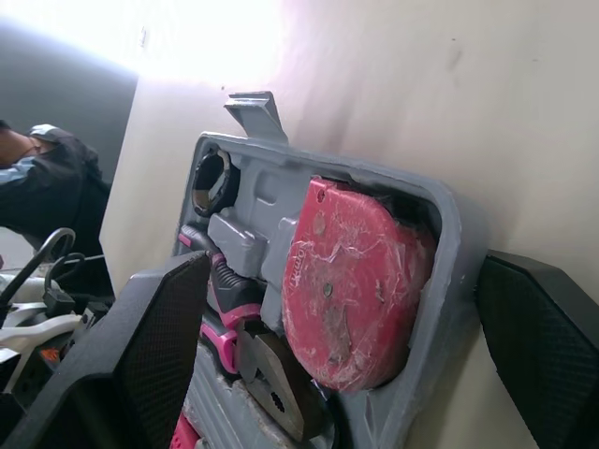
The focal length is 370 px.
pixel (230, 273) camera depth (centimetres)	18
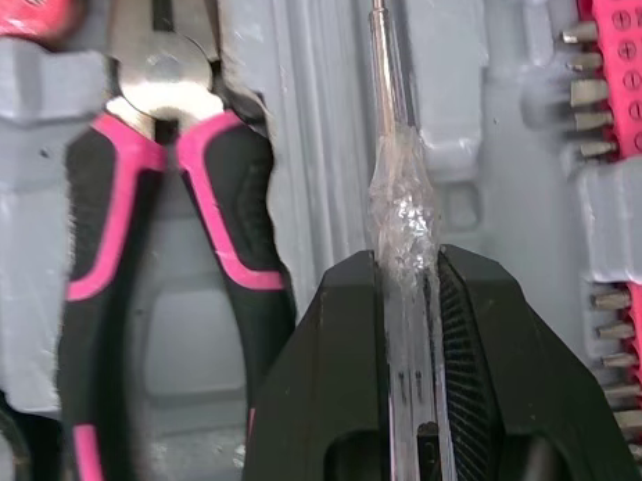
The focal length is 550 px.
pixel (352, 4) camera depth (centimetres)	13
